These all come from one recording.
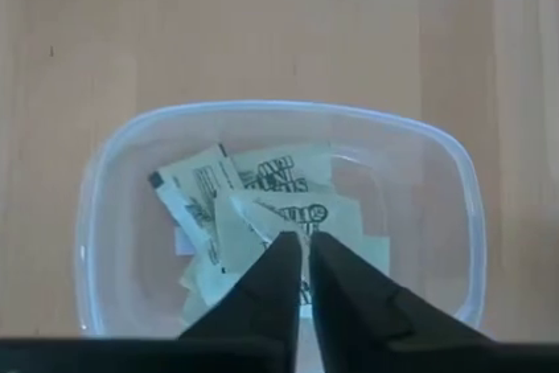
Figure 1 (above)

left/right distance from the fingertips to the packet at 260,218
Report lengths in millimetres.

left: 12 mm

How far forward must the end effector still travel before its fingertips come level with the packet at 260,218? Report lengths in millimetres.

approx. 54 mm

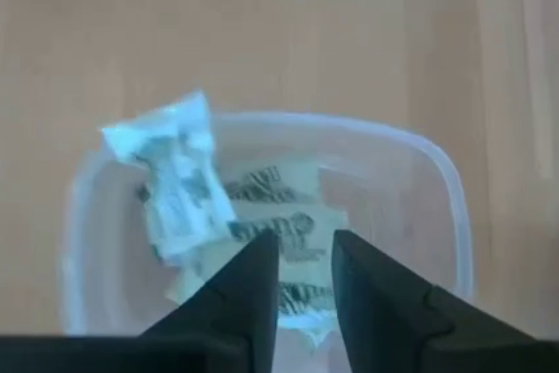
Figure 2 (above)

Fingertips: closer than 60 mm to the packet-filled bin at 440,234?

no

